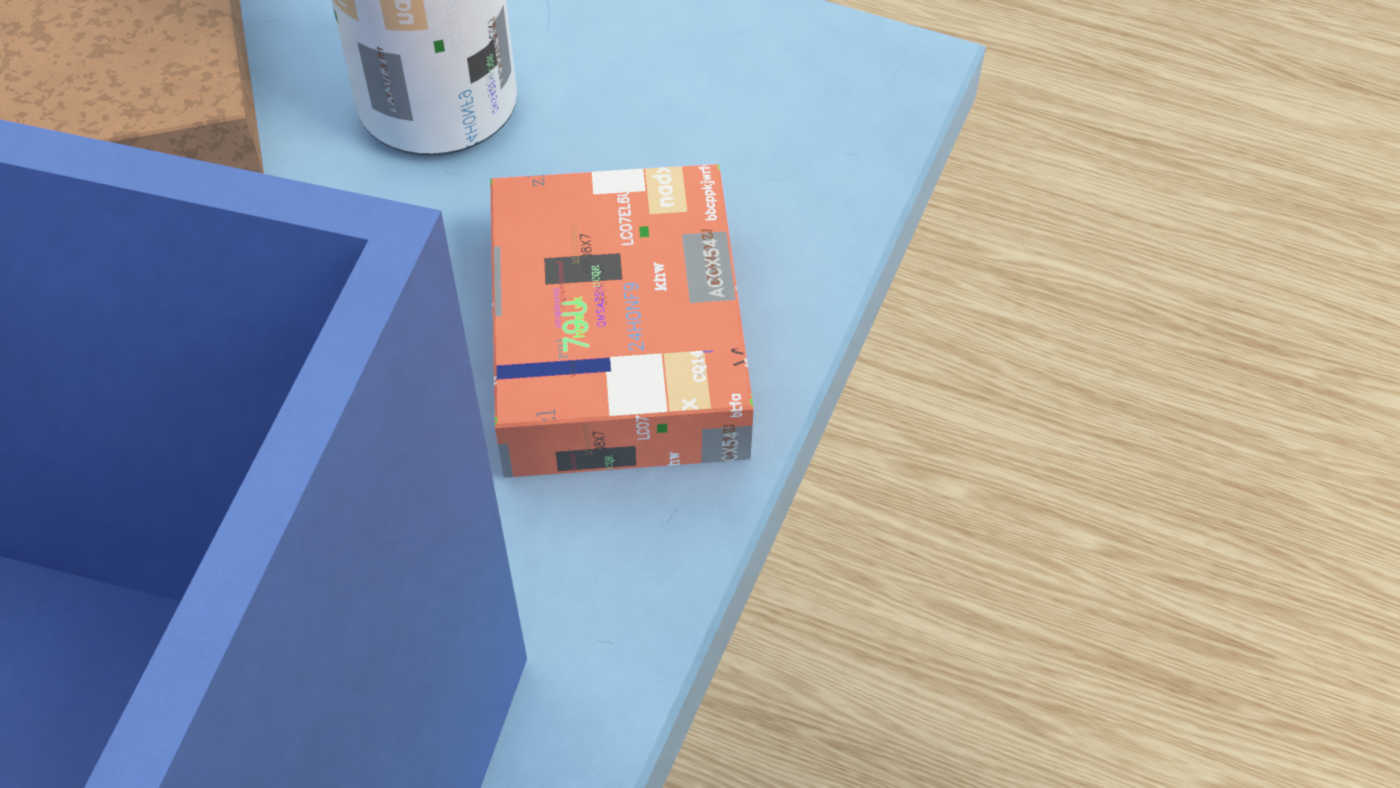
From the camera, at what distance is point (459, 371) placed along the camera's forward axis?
0.28 meters

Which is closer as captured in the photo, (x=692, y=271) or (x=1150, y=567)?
(x=692, y=271)

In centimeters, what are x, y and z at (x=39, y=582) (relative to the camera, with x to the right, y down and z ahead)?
(-17.4, 5.0, 40.0)

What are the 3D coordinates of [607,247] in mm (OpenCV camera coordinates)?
(-27, -42, 441)

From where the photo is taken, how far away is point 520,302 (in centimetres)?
42.8

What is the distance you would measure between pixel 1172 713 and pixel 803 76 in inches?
32.91

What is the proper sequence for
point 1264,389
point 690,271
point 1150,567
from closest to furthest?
point 690,271 → point 1150,567 → point 1264,389

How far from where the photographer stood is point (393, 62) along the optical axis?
46.1cm

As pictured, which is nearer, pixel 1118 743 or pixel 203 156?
pixel 203 156

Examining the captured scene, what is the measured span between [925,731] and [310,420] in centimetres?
101.9

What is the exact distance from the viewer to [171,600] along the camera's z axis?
397 mm

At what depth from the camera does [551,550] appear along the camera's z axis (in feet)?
1.35

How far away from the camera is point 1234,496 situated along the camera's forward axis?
131.3 centimetres

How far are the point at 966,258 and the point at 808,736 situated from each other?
519 millimetres

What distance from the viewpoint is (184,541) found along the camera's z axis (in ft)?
1.20

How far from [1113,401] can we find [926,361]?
0.560ft

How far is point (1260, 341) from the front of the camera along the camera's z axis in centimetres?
141.2
